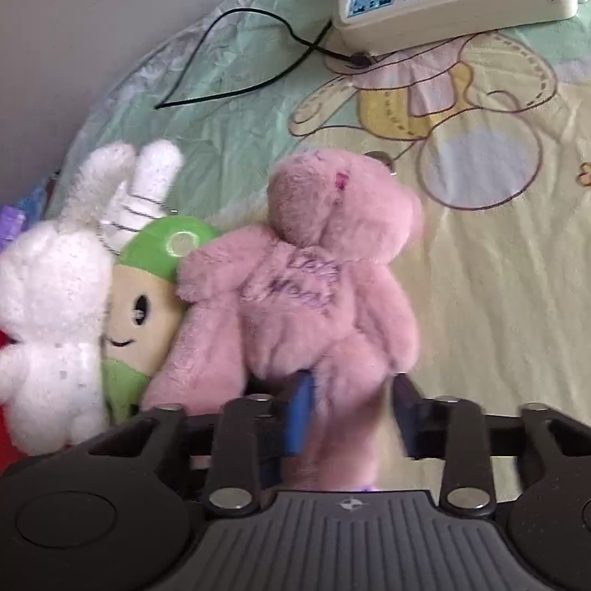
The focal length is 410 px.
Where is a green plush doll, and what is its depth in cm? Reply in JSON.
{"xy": [147, 304], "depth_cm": 16.7}
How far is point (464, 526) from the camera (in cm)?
5.1
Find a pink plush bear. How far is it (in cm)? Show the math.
Position in the image: (321, 275)
Edges: (178, 270), (418, 351)
Size in pixels = sqrt((418 - 178)^2 + (351 - 270)^2) = 253 px
Real size ≈ 10.1 cm
Distance = focal length * real size / size in pixels = 410 * 10.1 / 253 = 16.4 cm
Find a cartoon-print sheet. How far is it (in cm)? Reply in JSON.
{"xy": [543, 309], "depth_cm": 15.1}
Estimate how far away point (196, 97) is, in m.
0.353
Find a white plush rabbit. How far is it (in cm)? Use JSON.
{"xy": [53, 320], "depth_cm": 14.7}
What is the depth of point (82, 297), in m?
0.157
